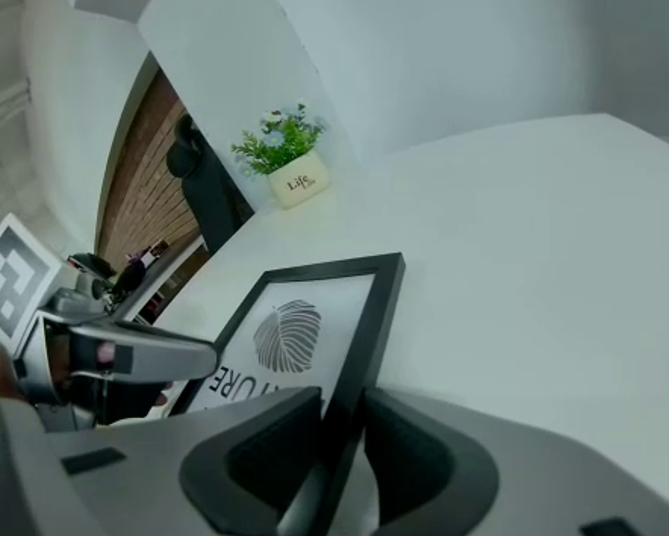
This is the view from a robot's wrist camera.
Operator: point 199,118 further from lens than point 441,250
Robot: yes
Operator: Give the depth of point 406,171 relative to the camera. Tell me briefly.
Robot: Point 406,171 sits about 12.7 inches away.
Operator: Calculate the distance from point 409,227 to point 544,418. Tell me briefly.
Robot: It comes to 7.0 inches.
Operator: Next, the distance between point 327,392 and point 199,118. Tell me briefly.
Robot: Roughly 30.0 inches.
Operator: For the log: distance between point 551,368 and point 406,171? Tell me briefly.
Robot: Roughly 12.4 inches.
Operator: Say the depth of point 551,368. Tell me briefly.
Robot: It's roughly 2.8 inches from the lens.
